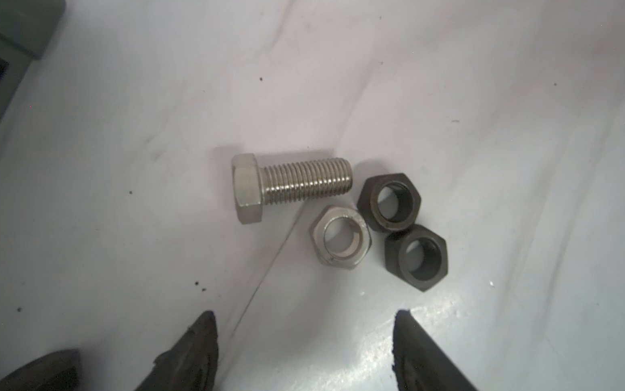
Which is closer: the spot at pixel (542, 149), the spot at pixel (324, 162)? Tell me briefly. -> The nearer one is the spot at pixel (324, 162).
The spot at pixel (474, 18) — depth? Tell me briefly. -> Close to 14.2 cm.
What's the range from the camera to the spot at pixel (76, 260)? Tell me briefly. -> Somewhere near 11.3 cm.
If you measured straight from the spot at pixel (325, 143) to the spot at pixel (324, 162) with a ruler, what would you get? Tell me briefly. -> The distance is about 1.7 cm.
